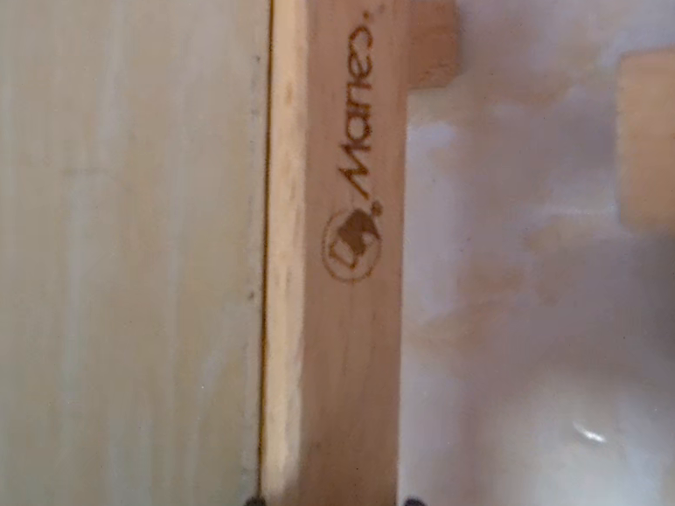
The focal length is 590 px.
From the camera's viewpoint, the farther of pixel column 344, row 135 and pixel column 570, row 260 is pixel column 570, row 260.
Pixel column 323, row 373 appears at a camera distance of 8.5 centimeters.
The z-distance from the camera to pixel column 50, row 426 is 8.0 centimeters.
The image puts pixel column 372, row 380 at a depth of 9.0 centimeters.
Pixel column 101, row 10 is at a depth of 7.6 centimeters.
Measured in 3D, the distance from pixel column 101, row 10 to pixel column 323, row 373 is 5.6 centimeters.
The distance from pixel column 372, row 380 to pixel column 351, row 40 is 4.7 centimeters.
